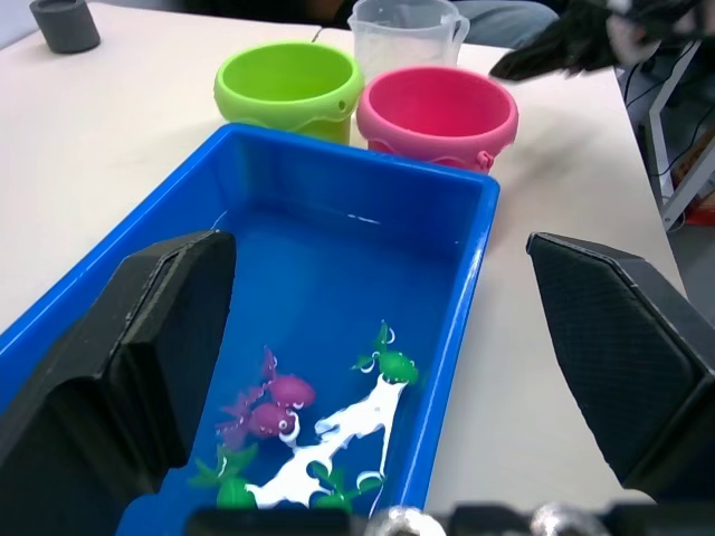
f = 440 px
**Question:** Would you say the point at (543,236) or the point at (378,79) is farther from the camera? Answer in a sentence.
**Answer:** Comparing the point at (543,236) with the point at (378,79), the object at greater depth is the point at (378,79).

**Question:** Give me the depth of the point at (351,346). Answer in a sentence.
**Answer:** From where the picture was taken, the point at (351,346) is about 26.6 cm away.

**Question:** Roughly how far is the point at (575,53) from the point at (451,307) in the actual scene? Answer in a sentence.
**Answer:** A string stretched from the point at (575,53) to the point at (451,307) would measure 26.6 cm.

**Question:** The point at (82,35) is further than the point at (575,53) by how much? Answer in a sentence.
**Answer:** The depth gap between the point at (575,53) and the farther point at (82,35) is 23.3 cm.

